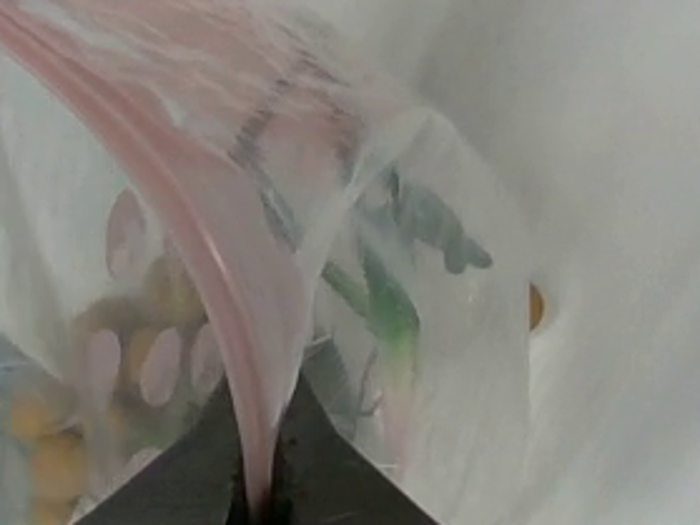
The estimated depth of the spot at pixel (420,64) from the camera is 47.3 centimeters.
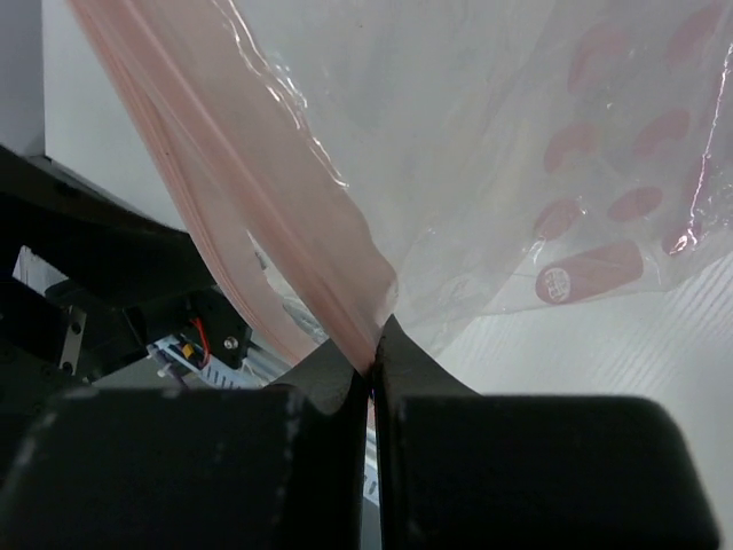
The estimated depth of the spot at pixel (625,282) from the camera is 29.5 centimeters.
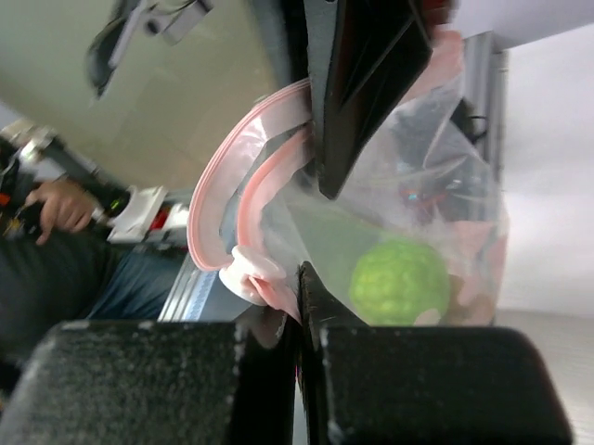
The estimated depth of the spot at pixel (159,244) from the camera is 83.5 centimeters.
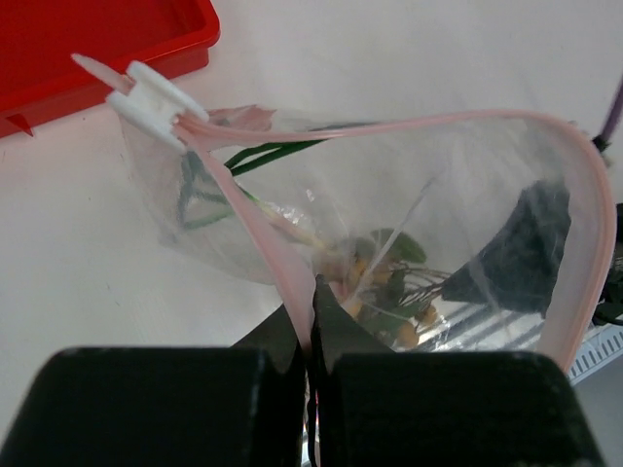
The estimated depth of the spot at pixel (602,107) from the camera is 53.4 centimeters.
